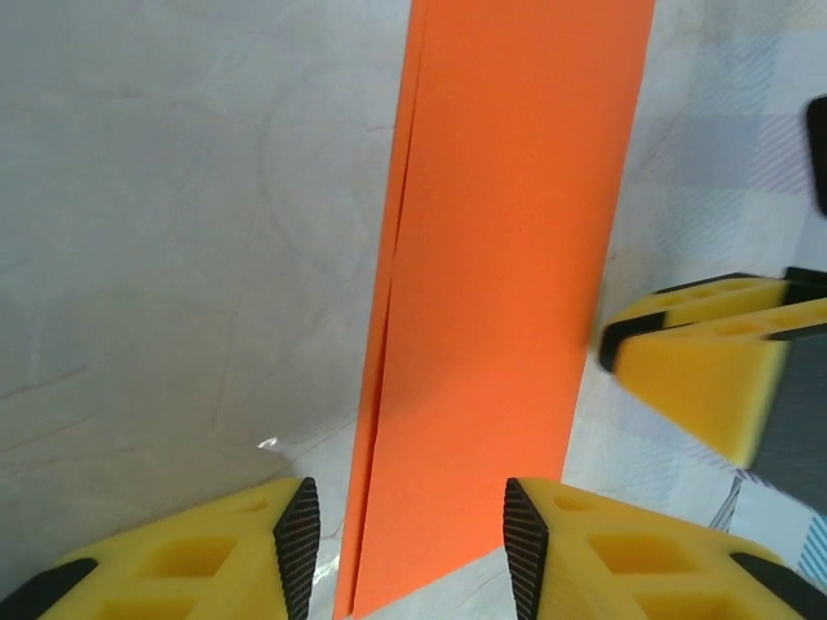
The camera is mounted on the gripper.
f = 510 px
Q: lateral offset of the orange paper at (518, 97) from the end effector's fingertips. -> 2.5 centimetres right
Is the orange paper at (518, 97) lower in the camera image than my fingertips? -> No
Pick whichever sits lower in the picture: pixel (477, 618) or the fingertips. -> Pixel (477, 618)
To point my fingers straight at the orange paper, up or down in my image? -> Up
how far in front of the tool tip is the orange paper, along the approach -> ~5.7 centimetres
